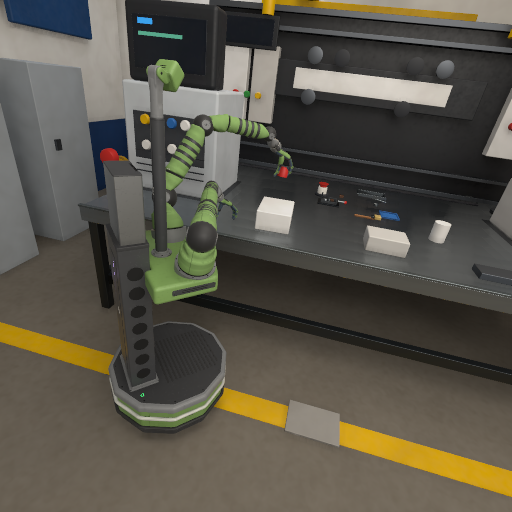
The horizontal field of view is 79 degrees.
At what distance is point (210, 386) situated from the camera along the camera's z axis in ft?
5.26

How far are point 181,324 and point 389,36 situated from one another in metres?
3.02

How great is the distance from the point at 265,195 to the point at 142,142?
3.367ft

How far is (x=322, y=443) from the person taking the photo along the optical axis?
1.68 metres

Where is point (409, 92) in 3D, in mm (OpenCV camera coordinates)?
(1436, -1530, 2899)

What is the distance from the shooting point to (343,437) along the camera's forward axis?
1.71m

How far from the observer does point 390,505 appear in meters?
1.46

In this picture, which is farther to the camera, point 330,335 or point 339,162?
point 339,162

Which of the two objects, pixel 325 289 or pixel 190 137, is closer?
pixel 190 137

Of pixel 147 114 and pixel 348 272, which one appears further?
pixel 147 114

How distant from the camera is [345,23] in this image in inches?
112.76

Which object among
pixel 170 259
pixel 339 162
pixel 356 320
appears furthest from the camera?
pixel 339 162

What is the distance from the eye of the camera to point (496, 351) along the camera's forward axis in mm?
2491

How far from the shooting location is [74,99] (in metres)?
2.98

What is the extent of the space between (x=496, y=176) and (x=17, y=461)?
14.080 ft

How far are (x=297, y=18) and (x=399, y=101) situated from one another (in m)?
1.25

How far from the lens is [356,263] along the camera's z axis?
1.71 meters

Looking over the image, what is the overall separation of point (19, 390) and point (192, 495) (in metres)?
1.15

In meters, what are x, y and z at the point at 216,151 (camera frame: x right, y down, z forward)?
(-0.278, -0.735, 2.180)

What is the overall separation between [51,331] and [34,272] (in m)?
0.85

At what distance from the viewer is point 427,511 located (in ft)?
4.76

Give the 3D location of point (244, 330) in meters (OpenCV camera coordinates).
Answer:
(-0.088, 0.571, 2.374)

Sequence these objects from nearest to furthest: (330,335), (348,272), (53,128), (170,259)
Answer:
(170,259) → (348,272) → (330,335) → (53,128)
